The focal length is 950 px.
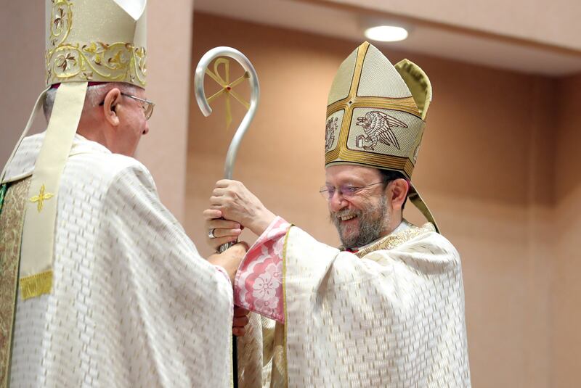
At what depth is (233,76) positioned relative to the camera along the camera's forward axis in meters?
5.79

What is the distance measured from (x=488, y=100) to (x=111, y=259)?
4623mm

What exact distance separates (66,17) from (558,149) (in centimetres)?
476

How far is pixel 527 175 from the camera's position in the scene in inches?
273

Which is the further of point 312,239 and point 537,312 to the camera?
point 537,312

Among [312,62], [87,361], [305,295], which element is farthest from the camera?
[312,62]

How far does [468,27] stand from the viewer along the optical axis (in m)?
5.89

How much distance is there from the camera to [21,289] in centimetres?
274

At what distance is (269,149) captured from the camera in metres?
5.95

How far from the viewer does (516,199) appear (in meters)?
6.89

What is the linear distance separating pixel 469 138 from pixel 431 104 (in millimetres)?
375

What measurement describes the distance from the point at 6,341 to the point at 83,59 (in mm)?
916

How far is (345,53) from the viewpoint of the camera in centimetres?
622

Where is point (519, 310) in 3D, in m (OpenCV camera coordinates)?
(1.66, 0.85, 6.87)

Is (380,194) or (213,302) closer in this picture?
(213,302)

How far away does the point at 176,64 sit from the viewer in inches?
187

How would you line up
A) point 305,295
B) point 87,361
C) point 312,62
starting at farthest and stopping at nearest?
point 312,62 → point 305,295 → point 87,361

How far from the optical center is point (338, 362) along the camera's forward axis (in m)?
3.19

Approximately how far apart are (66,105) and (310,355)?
1130 millimetres

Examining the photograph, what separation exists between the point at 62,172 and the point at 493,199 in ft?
14.9

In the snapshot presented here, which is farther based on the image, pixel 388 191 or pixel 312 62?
pixel 312 62

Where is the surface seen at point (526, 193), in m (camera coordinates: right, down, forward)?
(1.73, -0.01, 6.94)

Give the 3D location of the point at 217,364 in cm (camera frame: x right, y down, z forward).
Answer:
(-22, 52, 287)
